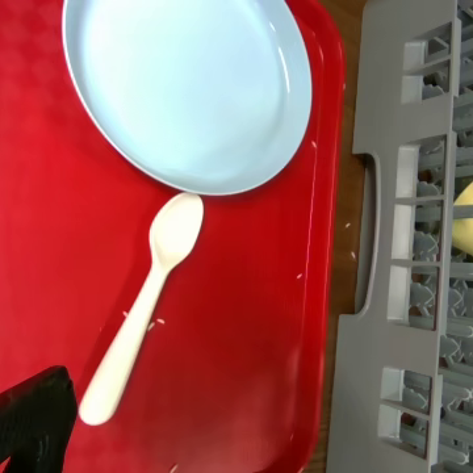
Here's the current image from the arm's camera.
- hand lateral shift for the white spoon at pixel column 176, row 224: Left 2.9 inches.
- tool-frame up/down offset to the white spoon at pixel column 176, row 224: Down 1.9 inches.
